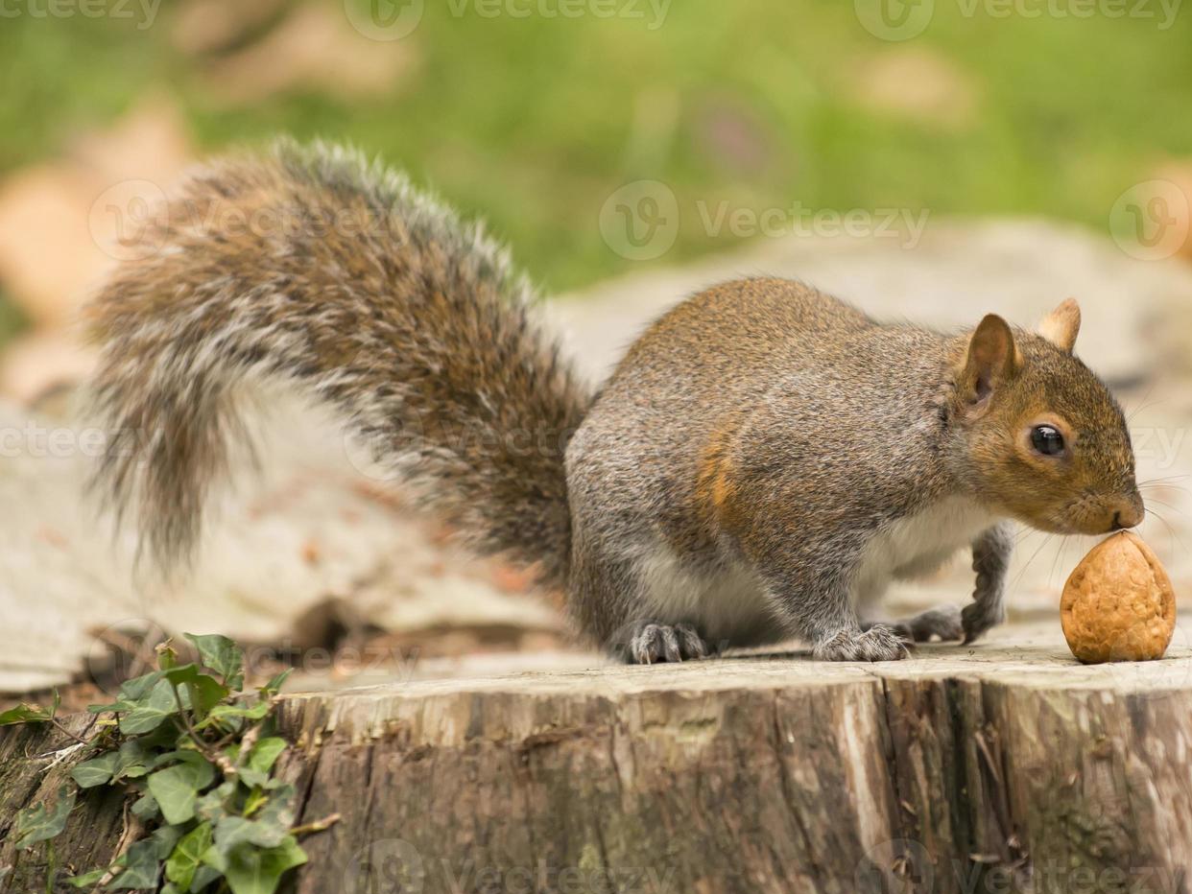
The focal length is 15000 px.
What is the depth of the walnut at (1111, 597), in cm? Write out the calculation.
Edges: (1120, 532), (1120, 661)
Actual size ≈ 3.9 cm
Apparent size = 661 - 532 = 129 px
Depth = focal length · actual size / apparent size = 15000 · 3.9 / 129 = 453.5 cm
